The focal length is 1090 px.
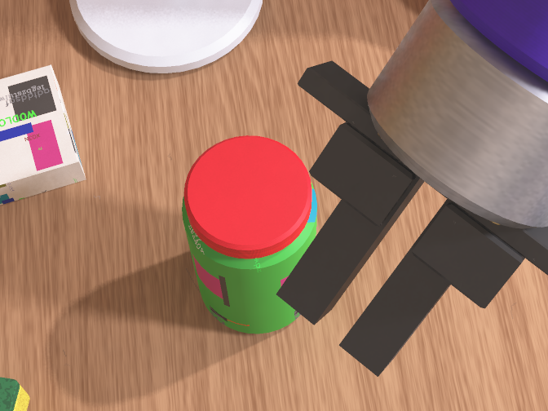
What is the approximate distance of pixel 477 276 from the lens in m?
0.280

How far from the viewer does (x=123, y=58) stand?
731 mm

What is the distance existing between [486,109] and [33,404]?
18.09 inches

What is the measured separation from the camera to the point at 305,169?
565 millimetres

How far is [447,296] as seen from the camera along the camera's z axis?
667 mm

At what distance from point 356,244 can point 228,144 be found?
0.282 m

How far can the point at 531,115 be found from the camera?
24.8cm

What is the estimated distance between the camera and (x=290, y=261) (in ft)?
1.873

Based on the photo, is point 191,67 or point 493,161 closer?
point 493,161

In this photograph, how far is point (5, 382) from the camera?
0.618 meters

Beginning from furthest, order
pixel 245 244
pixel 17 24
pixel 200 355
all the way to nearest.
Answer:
pixel 17 24 → pixel 200 355 → pixel 245 244

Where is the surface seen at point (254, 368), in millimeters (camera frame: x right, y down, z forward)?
(-11, 97, 651)

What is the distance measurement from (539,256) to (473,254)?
0.054 feet

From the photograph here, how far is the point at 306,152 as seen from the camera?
28.06 inches

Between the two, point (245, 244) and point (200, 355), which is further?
point (200, 355)

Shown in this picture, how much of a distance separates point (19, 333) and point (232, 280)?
0.162 metres

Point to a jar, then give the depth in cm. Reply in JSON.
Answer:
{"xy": [248, 229], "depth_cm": 54.9}

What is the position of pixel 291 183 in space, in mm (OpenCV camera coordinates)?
(9, -11, 560)
